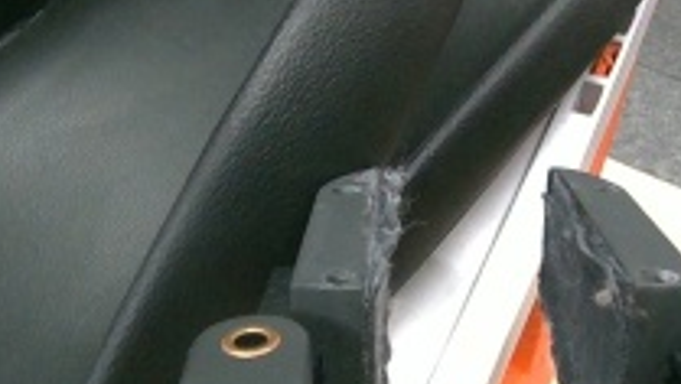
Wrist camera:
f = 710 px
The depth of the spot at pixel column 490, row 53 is 5.3 inches.
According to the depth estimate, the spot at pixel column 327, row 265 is 3.0 inches from the camera.
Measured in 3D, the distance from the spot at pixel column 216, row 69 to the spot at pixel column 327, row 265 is 3.2 inches.
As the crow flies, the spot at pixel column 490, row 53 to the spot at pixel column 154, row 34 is 2.8 inches.
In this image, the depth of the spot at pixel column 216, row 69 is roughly 5.7 inches.
